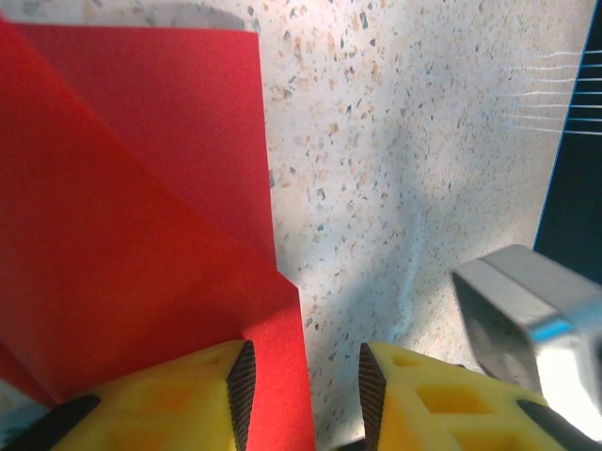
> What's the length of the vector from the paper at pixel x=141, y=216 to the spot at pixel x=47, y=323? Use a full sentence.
The actual distance between the paper at pixel x=141, y=216 and the spot at pixel x=47, y=323 is close to 0.9 in.
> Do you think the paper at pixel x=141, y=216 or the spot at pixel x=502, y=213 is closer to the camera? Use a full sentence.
Of the paper at pixel x=141, y=216 and the spot at pixel x=502, y=213, the lower depth value goes to the paper at pixel x=141, y=216.
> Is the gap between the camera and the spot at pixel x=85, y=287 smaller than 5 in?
Yes.
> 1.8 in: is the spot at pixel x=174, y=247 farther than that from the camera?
Yes.
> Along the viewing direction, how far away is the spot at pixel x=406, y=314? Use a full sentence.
From the lens, the spot at pixel x=406, y=314 is about 7.4 in away.
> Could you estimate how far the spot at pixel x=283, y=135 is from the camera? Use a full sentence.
The spot at pixel x=283, y=135 appears at a camera distance of 3.6 in.
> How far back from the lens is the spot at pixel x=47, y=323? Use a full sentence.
From the lens, the spot at pixel x=47, y=323 is about 2.3 in away.
